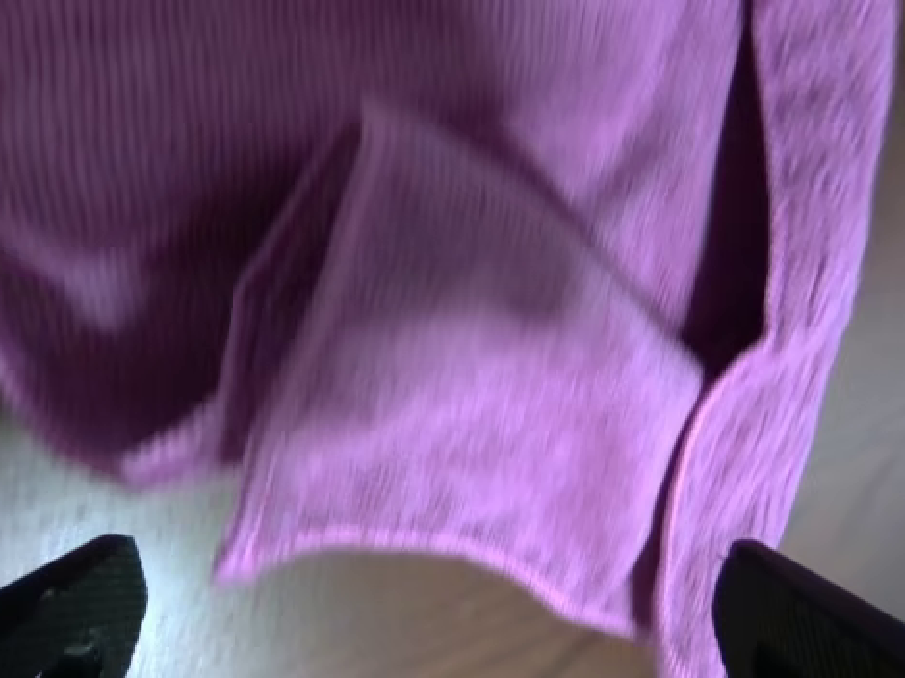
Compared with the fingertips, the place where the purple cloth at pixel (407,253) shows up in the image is higher.
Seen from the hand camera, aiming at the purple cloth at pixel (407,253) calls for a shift up.
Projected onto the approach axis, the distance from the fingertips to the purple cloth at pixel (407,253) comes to 4.1 cm.
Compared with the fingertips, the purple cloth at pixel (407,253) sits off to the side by 0.2 cm to the left.
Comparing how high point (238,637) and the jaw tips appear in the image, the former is lower.
